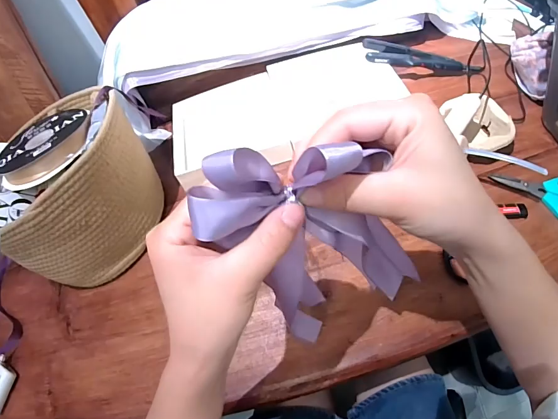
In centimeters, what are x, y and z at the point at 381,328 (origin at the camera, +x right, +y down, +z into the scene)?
(11.8, 13.2, 41.4)

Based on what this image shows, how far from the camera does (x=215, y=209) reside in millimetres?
200

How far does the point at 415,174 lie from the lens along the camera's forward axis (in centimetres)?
18.8

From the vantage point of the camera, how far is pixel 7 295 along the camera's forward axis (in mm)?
587

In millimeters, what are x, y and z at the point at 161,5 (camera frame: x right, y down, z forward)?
(-212, -390, 634)

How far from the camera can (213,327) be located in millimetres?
206

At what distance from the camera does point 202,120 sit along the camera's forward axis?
2.150ft

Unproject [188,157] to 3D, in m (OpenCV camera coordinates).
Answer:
(-0.157, -0.091, 0.660)

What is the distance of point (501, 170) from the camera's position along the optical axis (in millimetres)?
486

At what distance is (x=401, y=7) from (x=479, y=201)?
1.886 feet

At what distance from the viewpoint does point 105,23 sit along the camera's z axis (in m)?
0.673

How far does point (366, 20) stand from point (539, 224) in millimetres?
451

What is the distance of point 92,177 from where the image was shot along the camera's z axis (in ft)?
1.406

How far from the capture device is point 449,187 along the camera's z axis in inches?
7.44

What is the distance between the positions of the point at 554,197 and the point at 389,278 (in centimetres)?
31.5
